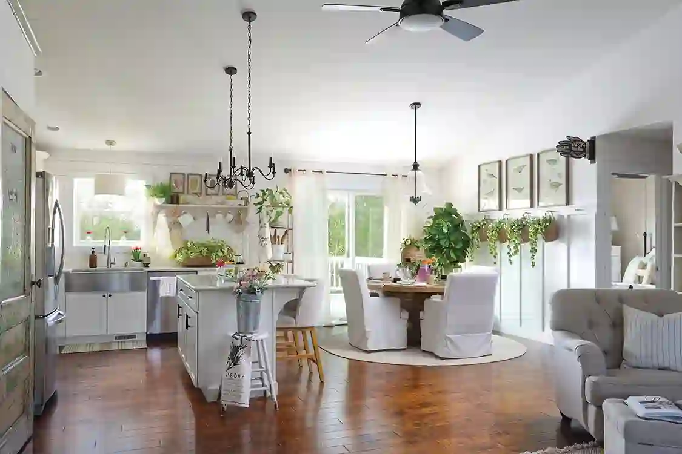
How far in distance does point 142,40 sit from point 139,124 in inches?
74.7

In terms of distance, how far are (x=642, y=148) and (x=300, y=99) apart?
3708 millimetres

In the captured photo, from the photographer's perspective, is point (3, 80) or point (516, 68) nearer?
point (3, 80)

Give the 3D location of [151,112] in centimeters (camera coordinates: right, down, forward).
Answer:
(-207, -125, 630)

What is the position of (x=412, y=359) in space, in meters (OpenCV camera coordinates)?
(0.73, 1.35, 5.86)

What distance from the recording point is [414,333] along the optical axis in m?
6.73

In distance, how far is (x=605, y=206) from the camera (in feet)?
19.9

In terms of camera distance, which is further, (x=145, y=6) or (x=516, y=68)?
(x=516, y=68)

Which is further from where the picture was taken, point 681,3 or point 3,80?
point 681,3

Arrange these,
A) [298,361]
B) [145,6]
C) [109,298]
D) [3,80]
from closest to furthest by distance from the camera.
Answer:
[3,80], [145,6], [298,361], [109,298]

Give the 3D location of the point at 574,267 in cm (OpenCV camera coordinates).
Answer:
(258, 45, 639)

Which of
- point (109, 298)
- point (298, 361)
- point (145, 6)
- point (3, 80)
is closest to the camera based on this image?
point (3, 80)

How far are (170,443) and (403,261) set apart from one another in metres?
5.19

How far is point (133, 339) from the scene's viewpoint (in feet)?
22.4

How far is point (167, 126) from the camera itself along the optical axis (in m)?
6.70

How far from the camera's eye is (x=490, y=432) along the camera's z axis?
3688 mm

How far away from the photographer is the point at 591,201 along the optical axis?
240 inches

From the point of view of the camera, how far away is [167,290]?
20.6 ft

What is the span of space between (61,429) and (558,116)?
18.8 ft

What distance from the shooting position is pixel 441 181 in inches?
353

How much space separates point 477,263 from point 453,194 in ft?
3.84

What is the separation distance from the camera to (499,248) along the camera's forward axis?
7.62 meters

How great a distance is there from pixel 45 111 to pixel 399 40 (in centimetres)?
377
